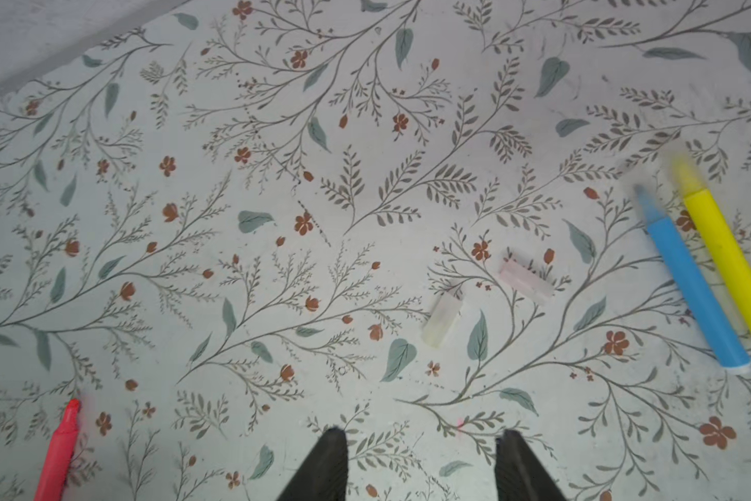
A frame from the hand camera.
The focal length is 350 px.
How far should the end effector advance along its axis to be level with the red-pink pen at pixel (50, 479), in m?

0.117

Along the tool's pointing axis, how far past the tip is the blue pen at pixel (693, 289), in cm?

12.0

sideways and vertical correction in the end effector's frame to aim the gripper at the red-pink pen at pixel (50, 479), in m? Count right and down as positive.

(-0.304, 0.197)

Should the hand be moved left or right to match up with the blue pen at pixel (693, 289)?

right

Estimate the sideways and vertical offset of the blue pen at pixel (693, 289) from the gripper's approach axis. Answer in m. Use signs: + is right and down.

(0.173, 0.030)

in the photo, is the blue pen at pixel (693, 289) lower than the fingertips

no

